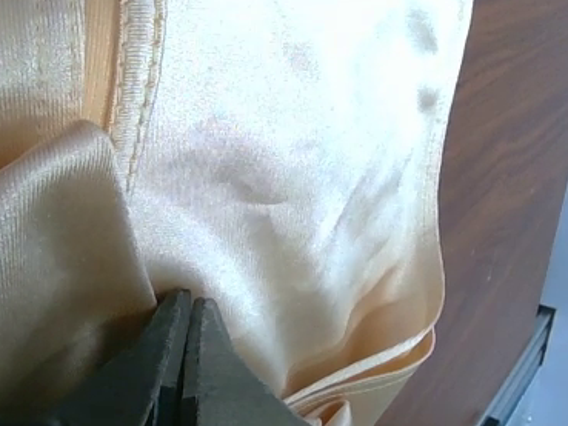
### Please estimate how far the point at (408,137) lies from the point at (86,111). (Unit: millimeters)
131

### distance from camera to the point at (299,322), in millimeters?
191

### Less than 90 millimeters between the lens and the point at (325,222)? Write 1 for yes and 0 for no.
0

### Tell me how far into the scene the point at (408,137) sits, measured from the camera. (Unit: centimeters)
21.5

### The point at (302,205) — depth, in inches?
6.9

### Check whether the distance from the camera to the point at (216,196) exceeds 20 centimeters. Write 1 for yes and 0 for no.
0

